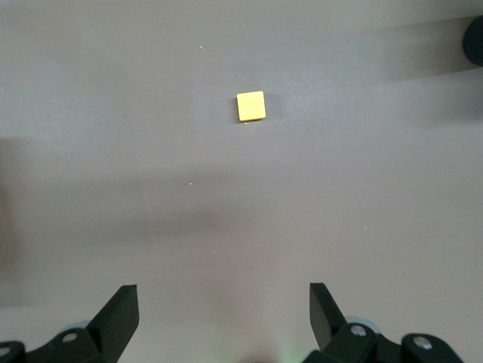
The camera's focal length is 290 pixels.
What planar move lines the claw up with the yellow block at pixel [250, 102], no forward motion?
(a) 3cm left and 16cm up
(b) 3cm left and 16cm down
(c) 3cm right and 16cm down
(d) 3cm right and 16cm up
d
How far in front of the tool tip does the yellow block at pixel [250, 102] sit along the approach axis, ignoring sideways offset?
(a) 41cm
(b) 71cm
a
